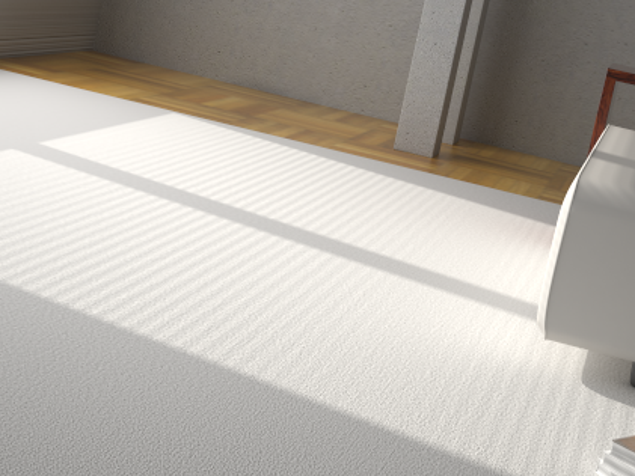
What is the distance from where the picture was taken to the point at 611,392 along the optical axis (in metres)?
3.42

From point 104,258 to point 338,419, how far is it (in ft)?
3.65

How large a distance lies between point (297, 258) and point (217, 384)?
1.22m

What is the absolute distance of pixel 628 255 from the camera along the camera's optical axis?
11.0 feet

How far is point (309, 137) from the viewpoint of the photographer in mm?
6423

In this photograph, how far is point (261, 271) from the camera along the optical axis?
392 cm

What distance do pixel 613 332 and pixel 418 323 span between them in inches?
22.5

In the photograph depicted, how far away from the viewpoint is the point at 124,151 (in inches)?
206

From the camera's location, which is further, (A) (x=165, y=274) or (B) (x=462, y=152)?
(B) (x=462, y=152)

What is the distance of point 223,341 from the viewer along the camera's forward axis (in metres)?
3.26

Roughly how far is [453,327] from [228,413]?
1070 mm

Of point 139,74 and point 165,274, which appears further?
point 139,74

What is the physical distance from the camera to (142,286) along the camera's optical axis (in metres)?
3.57

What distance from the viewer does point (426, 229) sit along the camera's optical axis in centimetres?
491

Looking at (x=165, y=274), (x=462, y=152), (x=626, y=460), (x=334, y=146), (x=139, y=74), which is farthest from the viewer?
(x=139, y=74)

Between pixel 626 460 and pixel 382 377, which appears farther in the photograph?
pixel 382 377

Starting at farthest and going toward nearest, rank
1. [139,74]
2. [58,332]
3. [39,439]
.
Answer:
[139,74] → [58,332] → [39,439]

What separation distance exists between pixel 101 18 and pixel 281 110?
1.46 metres

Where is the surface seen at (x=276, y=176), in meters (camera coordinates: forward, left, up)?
(5.33, 0.16, 0.24)

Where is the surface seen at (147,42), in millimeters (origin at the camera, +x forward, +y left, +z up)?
(7845, 985, 1138)

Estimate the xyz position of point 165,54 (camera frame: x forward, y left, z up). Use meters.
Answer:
(7.83, 0.88, 1.07)

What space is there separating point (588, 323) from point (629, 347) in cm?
12

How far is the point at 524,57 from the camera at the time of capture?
7271 millimetres
